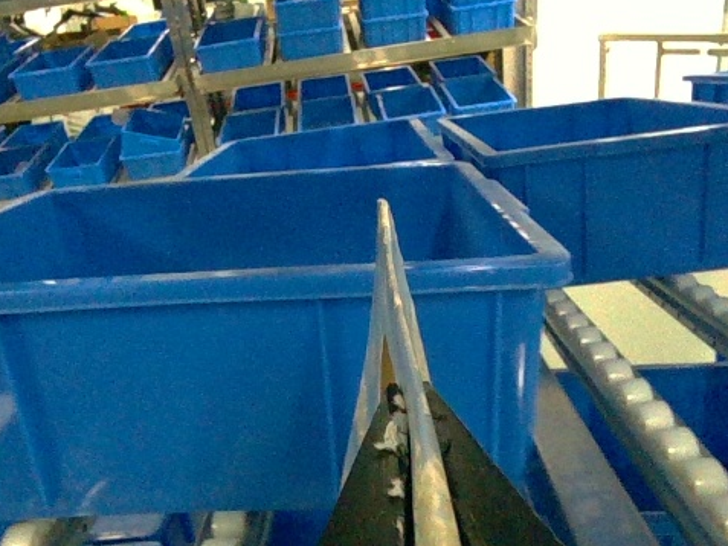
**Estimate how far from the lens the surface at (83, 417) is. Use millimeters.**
The camera is 384 millimeters from the surface at (83, 417).

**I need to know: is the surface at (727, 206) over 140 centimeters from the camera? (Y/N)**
N

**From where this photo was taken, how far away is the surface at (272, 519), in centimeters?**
The depth is 46.4 centimeters.

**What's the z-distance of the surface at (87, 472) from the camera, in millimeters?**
I'd say 397 millimeters.

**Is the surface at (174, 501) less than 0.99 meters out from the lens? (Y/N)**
Y

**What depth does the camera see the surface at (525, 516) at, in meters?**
Roughly 0.070 meters from the viewpoint.

